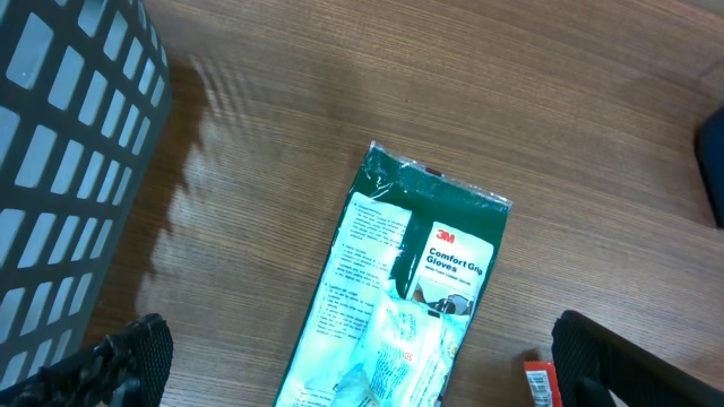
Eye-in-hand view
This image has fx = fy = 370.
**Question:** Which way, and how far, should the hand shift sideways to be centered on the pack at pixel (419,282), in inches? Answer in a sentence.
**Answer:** To line the gripper up with the pack at pixel (419,282), it needs to move 1.8 inches to the right.

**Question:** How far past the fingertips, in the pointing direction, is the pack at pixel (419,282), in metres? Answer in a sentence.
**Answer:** Depth-wise, along the approach, the pack at pixel (419,282) lies in front of the fingers by 0.169 metres.

